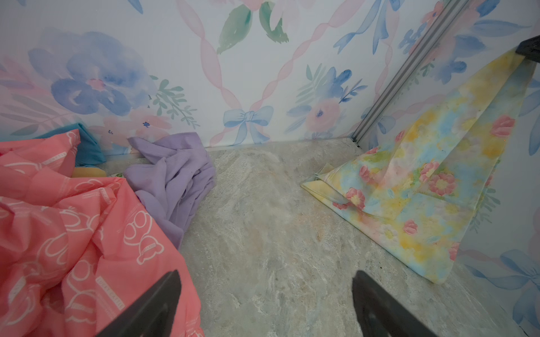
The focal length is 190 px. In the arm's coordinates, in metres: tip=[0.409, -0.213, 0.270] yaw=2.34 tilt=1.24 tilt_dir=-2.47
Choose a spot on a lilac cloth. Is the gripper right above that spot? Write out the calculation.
Lilac cloth: at (175, 175)
Spot straight below the gripper: below the picture
Error right in the picture ≈ -0.119 m
Error up in the picture ≈ 0.217 m
Picture right, in the arm's axes = (cos(yaw), sin(yaw)) = (cos(2.34), sin(2.34)) = (-0.696, 0.718)
Picture up, in the arm's axes = (-sin(yaw), cos(yaw)) = (-0.718, -0.696)
Move = error right × picture right + error up × picture up = -0.119 × (-0.696, 0.718) + 0.217 × (-0.718, -0.696) = (-0.073, -0.236) m
New position = tip + move = (0.409, -0.213) + (-0.073, -0.236) = (0.336, -0.449) m
Length of the move = √((-0.073)² + (-0.236)²) = 0.247 m
Lined up (within 0.02 m)? 0.247 ≥ 0.02, so no
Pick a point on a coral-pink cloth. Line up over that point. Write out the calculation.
Coral-pink cloth: at (73, 233)
Spot straight below the gripper: below the picture
Error right in the picture ≈ -0.187 m
Error up in the picture ≈ 0.079 m
Picture right, in the arm's axes = (cos(yaw), sin(yaw)) = (cos(2.34), sin(2.34)) = (-0.696, 0.718)
Picture up, in the arm's axes = (-sin(yaw), cos(yaw)) = (-0.718, -0.696)
Move = error right × picture right + error up × picture up = -0.187 × (-0.696, 0.718) + 0.079 × (-0.718, -0.696) = (0.073, -0.189) m
New position = tip + move = (0.409, -0.213) + (0.073, -0.189) = (0.482, -0.402) m
Length of the move = √(0.073² + (-0.189)²) = 0.203 m
Already lined up (within 0.02 m)? 0.203 ≥ 0.02, so no
